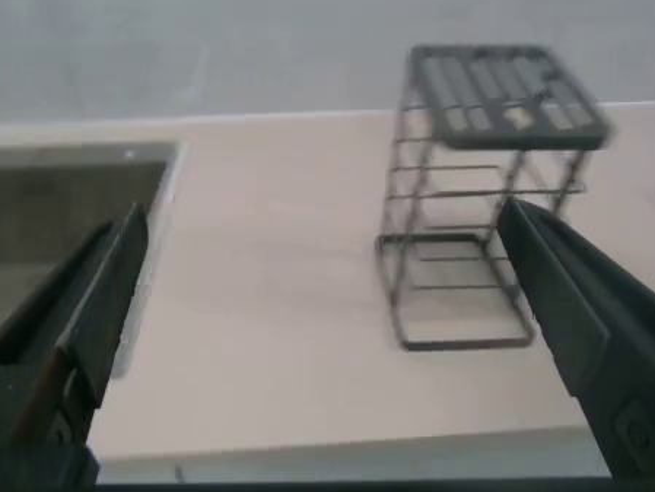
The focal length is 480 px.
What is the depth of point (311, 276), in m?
0.519
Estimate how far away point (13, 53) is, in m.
0.750
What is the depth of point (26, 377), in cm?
7.5
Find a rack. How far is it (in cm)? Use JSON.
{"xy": [493, 101], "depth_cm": 33.2}
